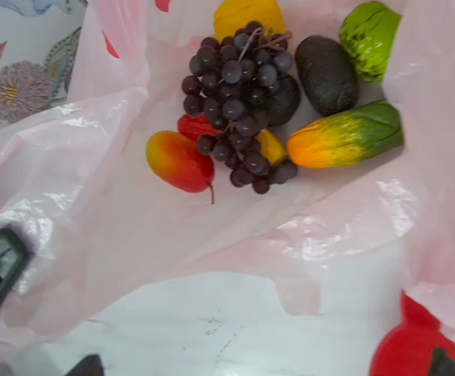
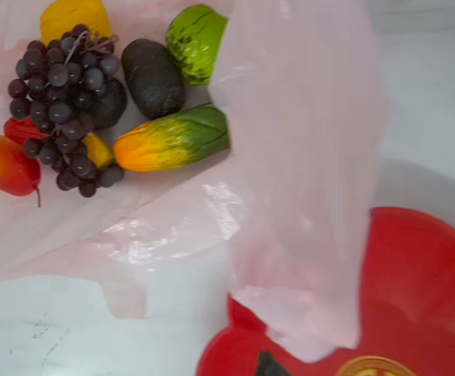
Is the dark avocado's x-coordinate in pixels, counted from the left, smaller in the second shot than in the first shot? yes
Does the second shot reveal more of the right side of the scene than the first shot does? yes
